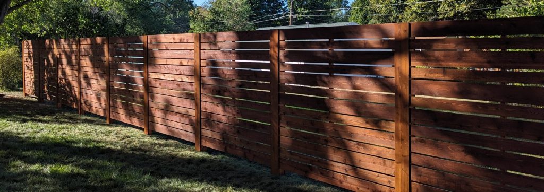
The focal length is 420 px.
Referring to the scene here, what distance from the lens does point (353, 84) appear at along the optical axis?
4.16m

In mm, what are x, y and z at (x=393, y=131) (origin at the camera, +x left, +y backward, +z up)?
(-1131, -3855, -333)

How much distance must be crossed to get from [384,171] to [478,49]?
140cm

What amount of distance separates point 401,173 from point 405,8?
42.5 meters

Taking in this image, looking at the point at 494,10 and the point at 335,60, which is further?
the point at 494,10

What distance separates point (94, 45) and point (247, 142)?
544 centimetres

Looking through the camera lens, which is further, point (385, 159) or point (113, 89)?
point (113, 89)

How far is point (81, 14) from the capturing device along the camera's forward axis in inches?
822

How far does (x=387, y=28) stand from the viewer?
3.82m

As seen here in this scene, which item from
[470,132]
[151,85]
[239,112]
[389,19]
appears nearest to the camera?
[470,132]

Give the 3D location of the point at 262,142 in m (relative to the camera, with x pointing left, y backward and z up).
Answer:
(0.12, -5.35, -0.61)

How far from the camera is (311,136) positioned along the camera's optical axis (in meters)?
4.62

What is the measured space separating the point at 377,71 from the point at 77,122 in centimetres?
731

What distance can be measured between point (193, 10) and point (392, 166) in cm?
5186

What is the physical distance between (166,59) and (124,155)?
69.9 inches

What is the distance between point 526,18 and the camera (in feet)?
9.91

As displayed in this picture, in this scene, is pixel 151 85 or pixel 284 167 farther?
pixel 151 85

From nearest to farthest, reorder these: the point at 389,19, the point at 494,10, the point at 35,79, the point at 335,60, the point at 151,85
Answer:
the point at 335,60 < the point at 151,85 < the point at 35,79 < the point at 494,10 < the point at 389,19

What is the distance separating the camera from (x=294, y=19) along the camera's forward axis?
58.8 metres

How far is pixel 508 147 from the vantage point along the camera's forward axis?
3.14 metres

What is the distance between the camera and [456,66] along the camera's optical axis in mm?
3348

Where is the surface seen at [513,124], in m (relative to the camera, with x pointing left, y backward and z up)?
(-1.81, -3.11, -0.22)

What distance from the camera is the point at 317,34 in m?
4.50
